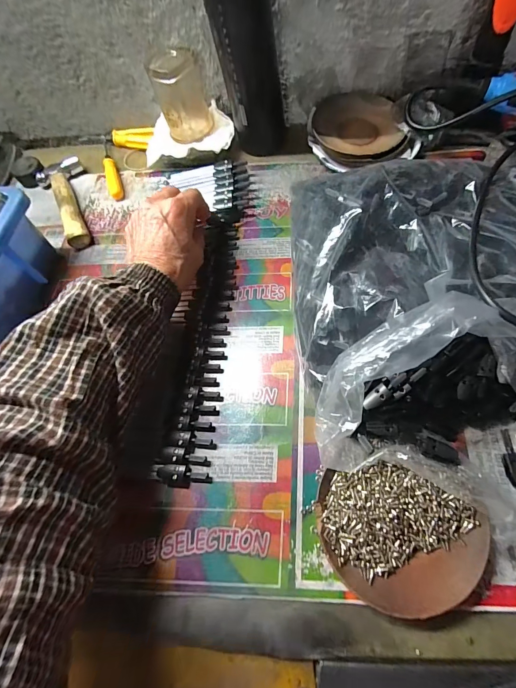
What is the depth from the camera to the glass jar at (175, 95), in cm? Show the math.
Edges: (165, 46), (199, 141)
Actual size across the line of sight ≈ 12.7 cm
Size in the image = √((199 − 165)² + (141 − 46)²) = 101 px
Focal length ≈ 330 px
Depth = focal length × actual size / size in the image = 330 × 12.7 / 101 = 41.5 cm
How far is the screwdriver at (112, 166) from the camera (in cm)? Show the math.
Edges: (103, 138), (119, 201)
Actual size across the line of sight ≈ 8.8 cm
Size in the image = √((119 − 103)² + (201 − 138)²) = 65 px
Depth = focal length × actual size / size in the image = 330 × 8.8 / 65 = 44.7 cm
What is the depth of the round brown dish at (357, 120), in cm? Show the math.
Edges: (312, 130), (405, 130)
Actual size across the line of sight ≈ 11.8 cm
Size in the image = 405 − 312 = 93 px
Depth = focal length × actual size / size in the image = 330 × 11.8 / 93 = 41.9 cm
